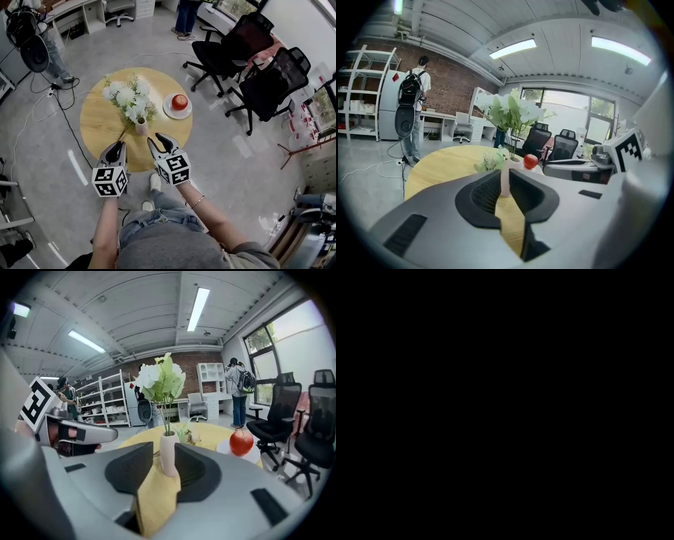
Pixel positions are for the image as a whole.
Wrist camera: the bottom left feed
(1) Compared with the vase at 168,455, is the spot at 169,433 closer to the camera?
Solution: No.
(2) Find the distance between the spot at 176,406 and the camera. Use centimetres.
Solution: Approx. 276.2 centimetres.
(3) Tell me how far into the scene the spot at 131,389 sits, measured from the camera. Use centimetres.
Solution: Approx. 238.5 centimetres.
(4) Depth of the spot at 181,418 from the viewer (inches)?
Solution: Approx. 101.2 inches.
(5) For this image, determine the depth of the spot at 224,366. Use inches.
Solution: Approx. 98.8 inches.
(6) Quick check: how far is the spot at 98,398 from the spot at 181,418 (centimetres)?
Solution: Approx. 366.3 centimetres.
